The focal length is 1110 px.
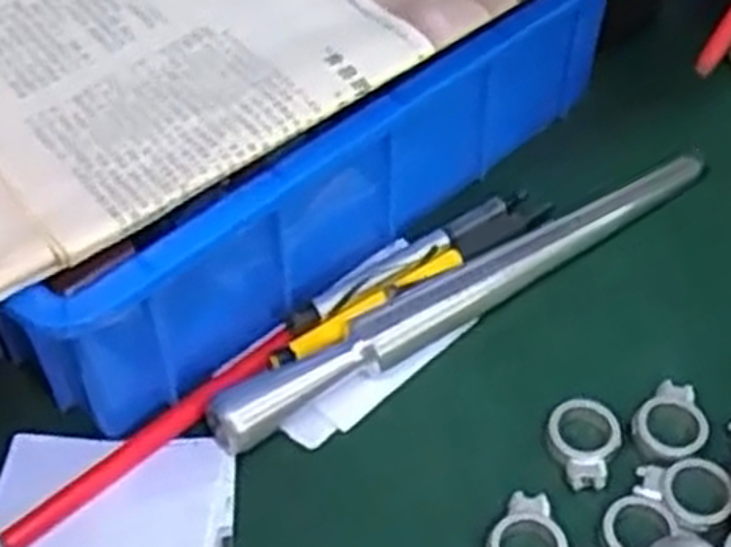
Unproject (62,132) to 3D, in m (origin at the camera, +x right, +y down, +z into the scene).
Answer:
(-0.096, -0.045, 0.362)

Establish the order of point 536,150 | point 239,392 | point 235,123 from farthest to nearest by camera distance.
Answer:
point 536,150
point 239,392
point 235,123

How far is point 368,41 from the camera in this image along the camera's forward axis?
14.73 inches

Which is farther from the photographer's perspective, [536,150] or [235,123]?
[536,150]

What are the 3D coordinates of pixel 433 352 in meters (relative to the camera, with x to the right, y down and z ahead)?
(0.026, 0.030, 0.422)

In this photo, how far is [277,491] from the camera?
39.1 cm

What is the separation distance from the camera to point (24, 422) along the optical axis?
404 millimetres

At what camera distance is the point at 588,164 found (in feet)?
1.588

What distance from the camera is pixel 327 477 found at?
395 millimetres

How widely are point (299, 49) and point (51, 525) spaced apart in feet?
0.588

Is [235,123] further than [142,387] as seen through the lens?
No

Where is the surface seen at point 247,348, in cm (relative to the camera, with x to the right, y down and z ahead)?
(-4.4, 2.8, 41.8)

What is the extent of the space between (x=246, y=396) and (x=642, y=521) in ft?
0.474

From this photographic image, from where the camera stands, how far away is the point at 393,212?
449mm

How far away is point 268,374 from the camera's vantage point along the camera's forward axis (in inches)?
15.69

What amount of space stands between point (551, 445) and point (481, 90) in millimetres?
141

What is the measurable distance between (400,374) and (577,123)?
158 mm

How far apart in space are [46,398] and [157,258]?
0.324 feet

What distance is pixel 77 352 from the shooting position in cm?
40.4

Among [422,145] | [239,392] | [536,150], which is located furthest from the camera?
[536,150]

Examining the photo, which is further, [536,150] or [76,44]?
[536,150]

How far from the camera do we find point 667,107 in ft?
1.657

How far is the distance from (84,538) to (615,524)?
0.590 feet
